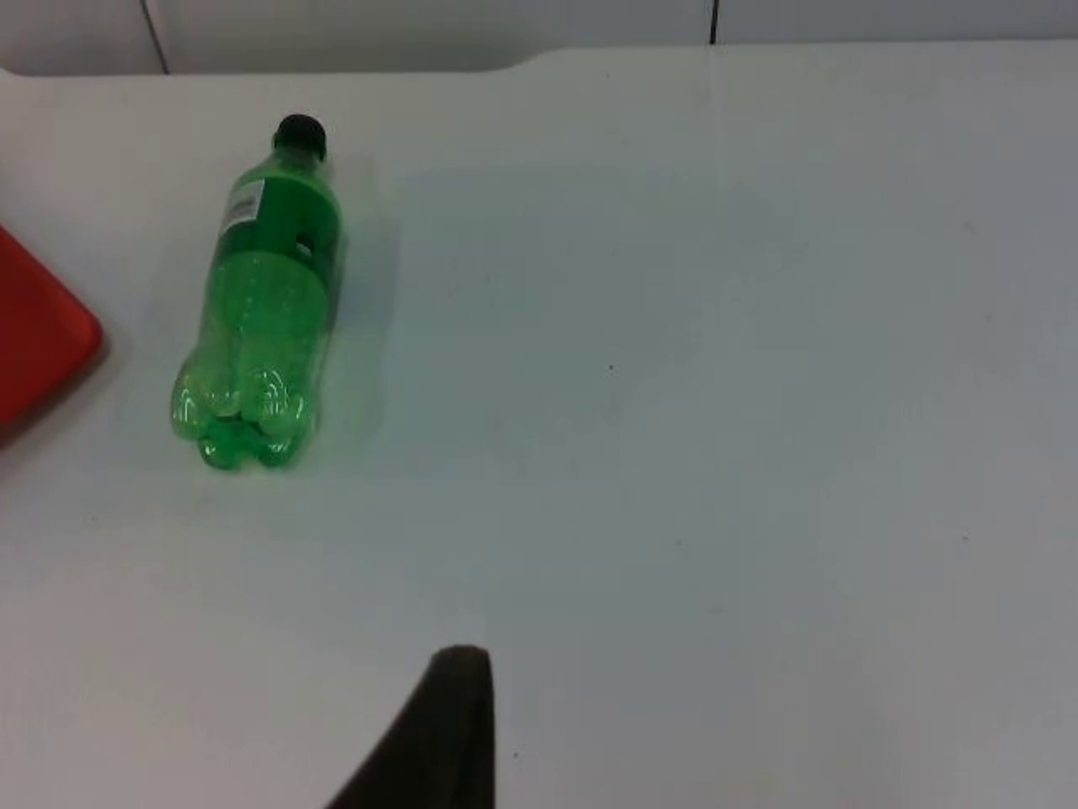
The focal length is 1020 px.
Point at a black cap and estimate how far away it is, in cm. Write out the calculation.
Location: (300, 133)
Edge pixels: (277, 128), (326, 141)
Span in the image = √((326 − 277)² + (141 − 128)²) = 51 px
True span ≈ 2.8 cm
Distance = focal length × true span / span in the image = 1020 × 2.8 / 51 = 56.0 cm
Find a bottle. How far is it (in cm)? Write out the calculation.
Location: (245, 400)
Edge pixels: (208, 281), (332, 306)
Span in the image = √((332 − 208)² + (306 − 281)²) = 126 px
True span ≈ 6.1 cm
Distance = focal length × true span / span in the image = 1020 × 6.1 / 126 = 49.4 cm
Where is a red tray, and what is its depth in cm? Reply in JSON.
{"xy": [51, 336], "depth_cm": 55.0}
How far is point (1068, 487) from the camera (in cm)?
47.0
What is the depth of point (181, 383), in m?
0.48
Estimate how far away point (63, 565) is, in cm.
46.4
